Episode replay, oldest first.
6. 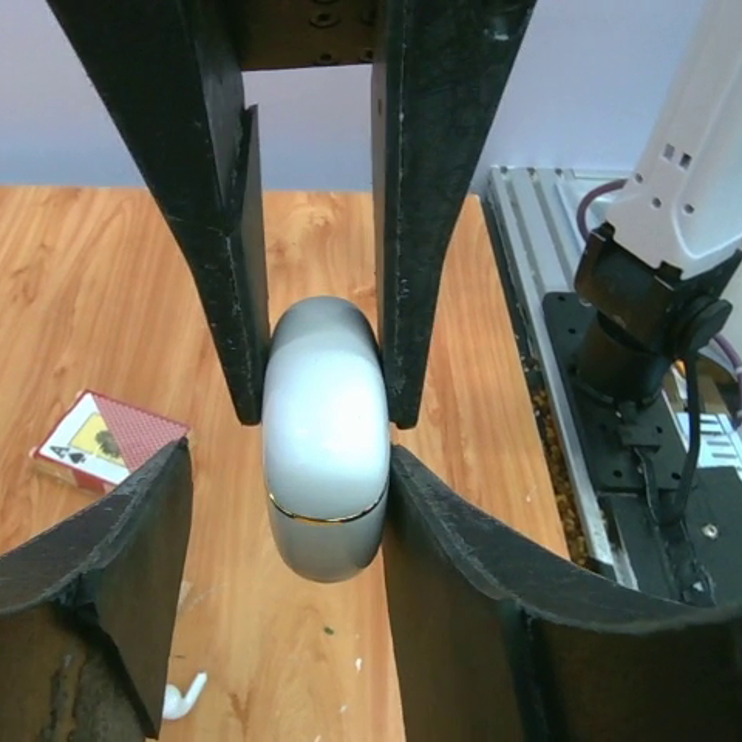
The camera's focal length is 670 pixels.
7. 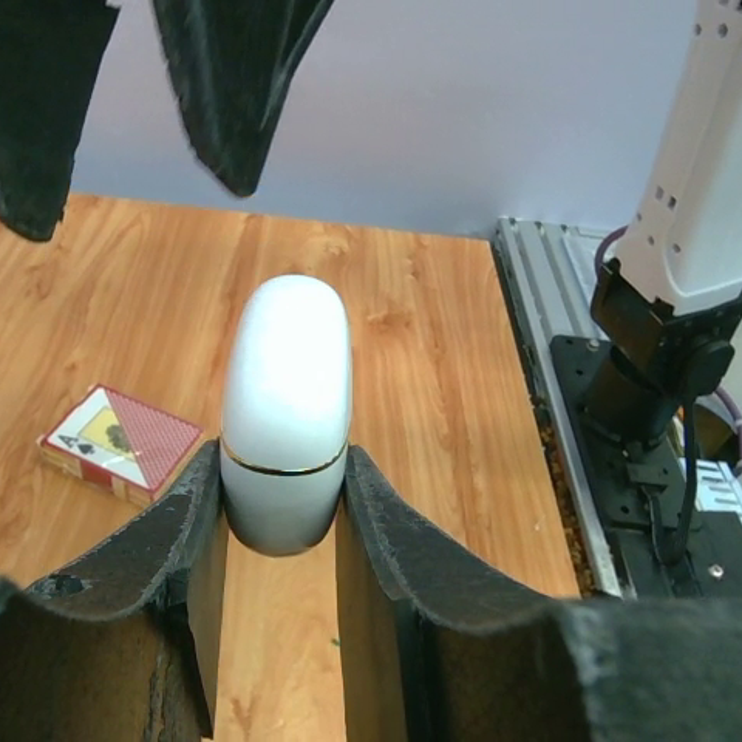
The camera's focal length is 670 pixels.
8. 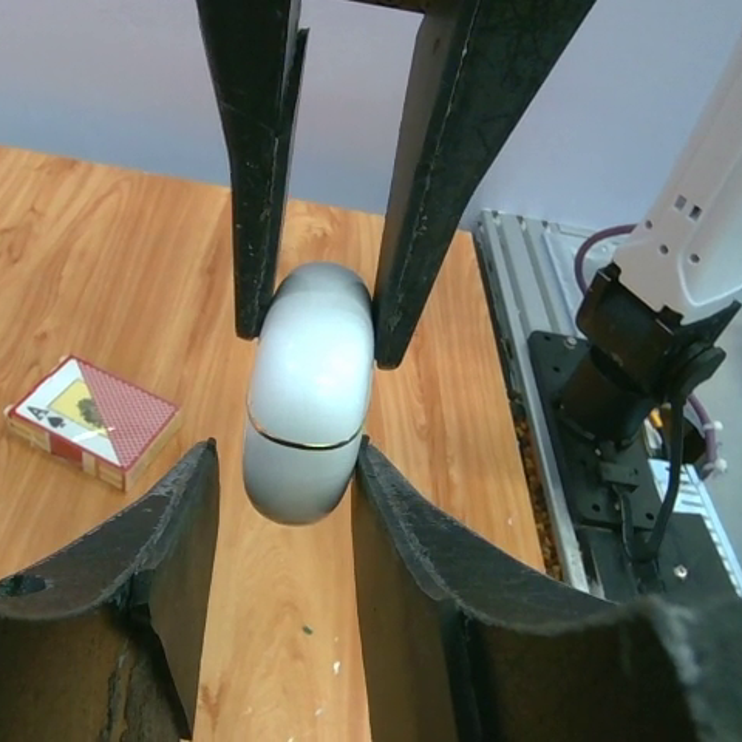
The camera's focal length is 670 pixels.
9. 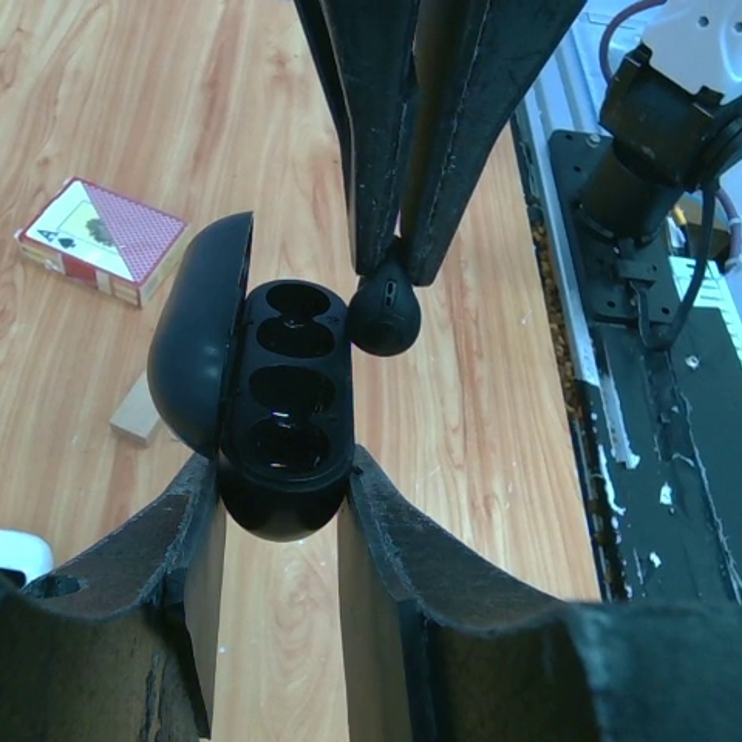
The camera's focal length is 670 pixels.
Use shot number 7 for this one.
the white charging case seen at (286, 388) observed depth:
11 centimetres
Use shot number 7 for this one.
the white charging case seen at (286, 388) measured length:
5 centimetres
